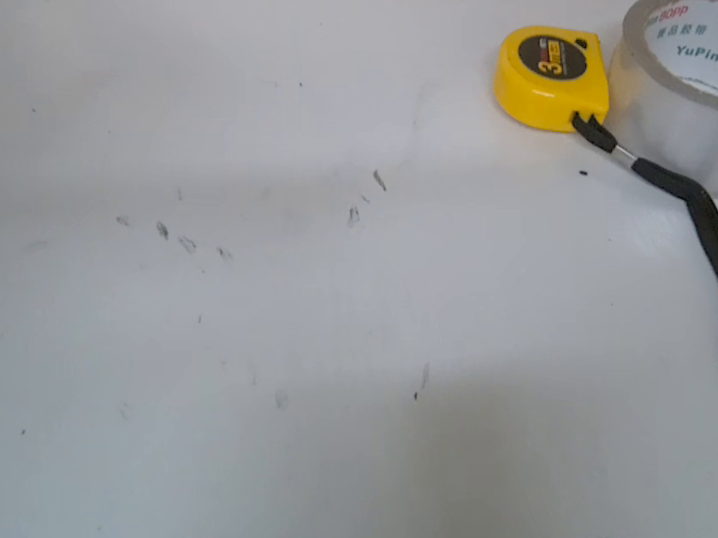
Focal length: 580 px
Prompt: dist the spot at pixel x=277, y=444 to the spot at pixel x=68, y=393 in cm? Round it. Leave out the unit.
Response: 8

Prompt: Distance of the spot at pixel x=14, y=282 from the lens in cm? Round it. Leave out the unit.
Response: 24

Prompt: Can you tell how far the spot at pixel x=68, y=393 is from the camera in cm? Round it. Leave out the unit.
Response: 21

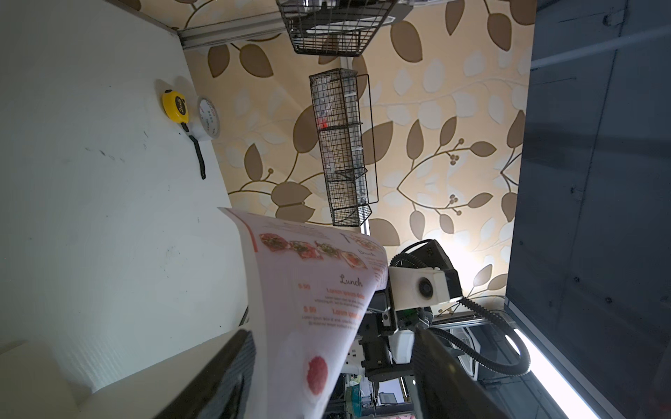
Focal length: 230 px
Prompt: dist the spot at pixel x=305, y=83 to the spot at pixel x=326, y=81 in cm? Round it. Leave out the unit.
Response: 16

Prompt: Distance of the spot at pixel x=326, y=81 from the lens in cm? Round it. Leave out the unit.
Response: 55

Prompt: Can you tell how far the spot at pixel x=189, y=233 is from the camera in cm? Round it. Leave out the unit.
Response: 51

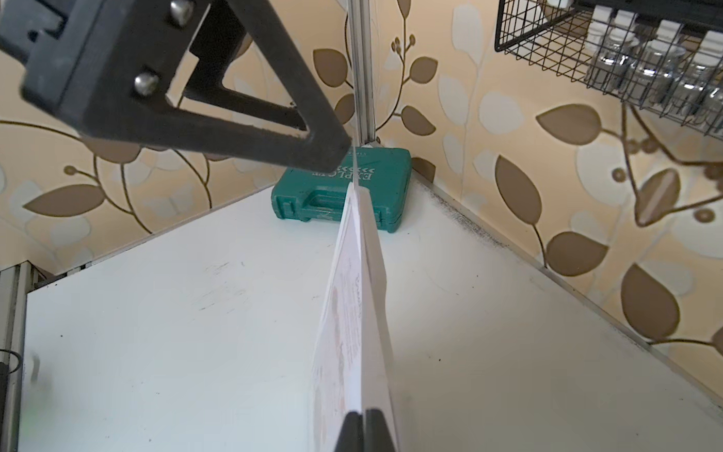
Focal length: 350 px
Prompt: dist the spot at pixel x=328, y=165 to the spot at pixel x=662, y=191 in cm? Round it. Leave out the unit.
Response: 43

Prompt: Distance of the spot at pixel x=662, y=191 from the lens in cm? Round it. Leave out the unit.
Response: 39

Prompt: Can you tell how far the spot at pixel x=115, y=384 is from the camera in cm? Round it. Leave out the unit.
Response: 47

